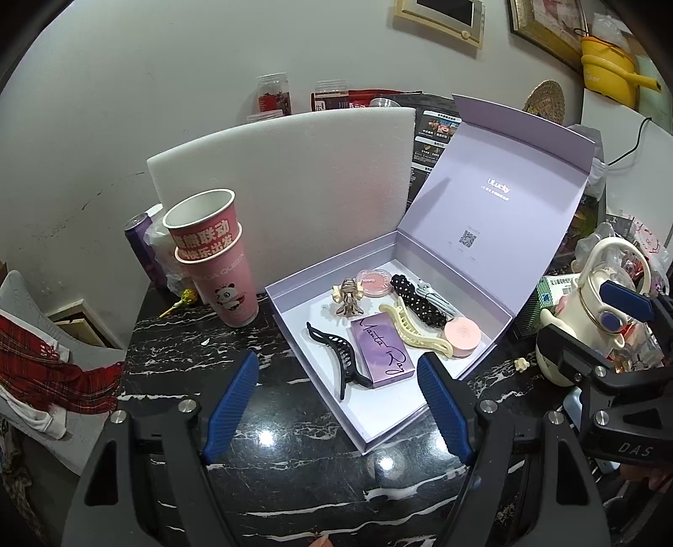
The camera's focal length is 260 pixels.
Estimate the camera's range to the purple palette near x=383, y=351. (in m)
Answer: roughly 0.29 m
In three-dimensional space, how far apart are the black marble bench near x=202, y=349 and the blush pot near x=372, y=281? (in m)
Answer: roughly 0.27 m
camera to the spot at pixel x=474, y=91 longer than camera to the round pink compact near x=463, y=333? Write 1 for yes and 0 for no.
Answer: 1
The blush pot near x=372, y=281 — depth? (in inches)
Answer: roughly 15 in
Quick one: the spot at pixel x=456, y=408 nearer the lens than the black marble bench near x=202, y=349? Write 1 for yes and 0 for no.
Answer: 1
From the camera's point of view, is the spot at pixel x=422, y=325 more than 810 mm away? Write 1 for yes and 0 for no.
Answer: 0
